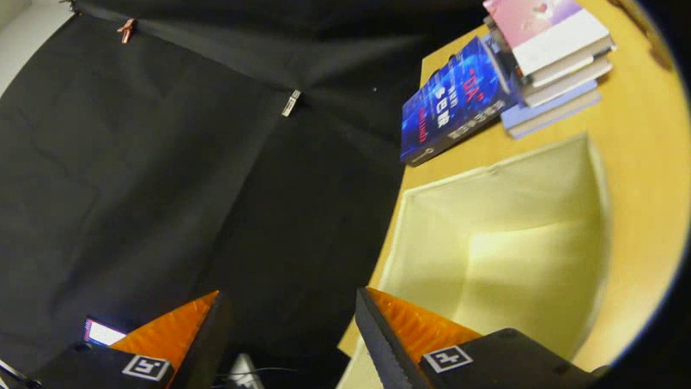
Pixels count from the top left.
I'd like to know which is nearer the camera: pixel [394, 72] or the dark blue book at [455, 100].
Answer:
dark blue book at [455, 100]
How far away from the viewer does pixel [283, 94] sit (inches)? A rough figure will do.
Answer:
38
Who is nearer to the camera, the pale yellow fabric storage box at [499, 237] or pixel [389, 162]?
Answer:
pale yellow fabric storage box at [499, 237]
